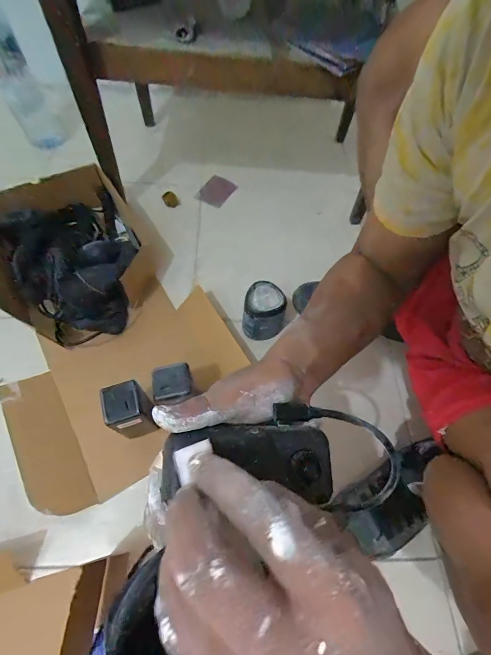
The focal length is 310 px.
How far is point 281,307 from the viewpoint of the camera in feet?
1.837

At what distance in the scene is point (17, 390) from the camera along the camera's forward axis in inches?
22.08

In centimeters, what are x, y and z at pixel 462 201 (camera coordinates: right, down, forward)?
(17.3, -10.0, 24.8)

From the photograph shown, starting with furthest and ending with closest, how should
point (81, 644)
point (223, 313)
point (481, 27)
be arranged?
point (223, 313) → point (81, 644) → point (481, 27)

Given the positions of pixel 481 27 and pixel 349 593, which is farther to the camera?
pixel 481 27

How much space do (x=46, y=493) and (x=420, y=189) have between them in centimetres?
62.9

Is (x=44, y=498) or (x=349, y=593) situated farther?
(x=44, y=498)

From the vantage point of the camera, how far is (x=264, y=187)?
36.51 inches

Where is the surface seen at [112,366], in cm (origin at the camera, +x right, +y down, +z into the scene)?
(-26.3, 7.7, 61.8)

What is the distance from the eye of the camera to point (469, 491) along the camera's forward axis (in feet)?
0.734

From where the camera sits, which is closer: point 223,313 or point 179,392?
point 179,392

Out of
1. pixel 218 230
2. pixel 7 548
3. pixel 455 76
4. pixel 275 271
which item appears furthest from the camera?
pixel 275 271

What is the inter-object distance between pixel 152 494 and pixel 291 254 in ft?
2.820

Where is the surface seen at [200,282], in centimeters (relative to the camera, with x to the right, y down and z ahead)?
(-13.1, -13.2, 91.5)

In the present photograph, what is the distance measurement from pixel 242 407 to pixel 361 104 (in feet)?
1.253

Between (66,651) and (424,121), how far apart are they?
2.124 feet

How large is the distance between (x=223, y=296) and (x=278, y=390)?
765 millimetres

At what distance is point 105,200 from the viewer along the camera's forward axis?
76.3cm

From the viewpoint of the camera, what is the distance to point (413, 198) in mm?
283

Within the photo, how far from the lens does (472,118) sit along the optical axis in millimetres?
213

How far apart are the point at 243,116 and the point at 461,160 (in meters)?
0.857

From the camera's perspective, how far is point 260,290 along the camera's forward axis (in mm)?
567

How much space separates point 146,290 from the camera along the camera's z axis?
2.181ft
